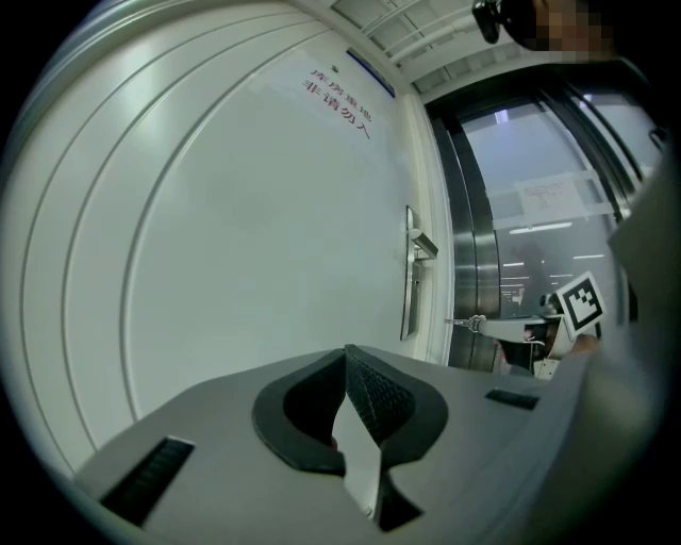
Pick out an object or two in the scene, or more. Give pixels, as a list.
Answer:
- key (465, 321)

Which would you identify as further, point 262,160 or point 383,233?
point 383,233

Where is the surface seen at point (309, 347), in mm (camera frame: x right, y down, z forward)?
(-43, 99, 191)

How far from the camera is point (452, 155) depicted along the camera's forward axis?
0.736 metres

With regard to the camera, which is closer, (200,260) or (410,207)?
(200,260)

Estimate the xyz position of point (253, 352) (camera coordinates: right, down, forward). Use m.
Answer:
(-0.095, 0.089, 0.147)

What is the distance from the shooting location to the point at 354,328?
247 mm

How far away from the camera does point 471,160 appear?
70.5cm

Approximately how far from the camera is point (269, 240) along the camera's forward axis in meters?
0.169

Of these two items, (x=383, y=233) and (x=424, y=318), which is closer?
(x=383, y=233)

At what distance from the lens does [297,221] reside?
0.634 feet

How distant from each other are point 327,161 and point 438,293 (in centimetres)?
42.0

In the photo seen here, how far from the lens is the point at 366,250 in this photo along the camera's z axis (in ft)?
0.908

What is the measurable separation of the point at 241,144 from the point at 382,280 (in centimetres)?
30.7

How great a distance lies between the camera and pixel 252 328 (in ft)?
0.493

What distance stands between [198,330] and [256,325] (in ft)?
0.193

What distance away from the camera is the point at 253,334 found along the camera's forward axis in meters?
0.150

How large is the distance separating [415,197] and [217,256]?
0.514 meters
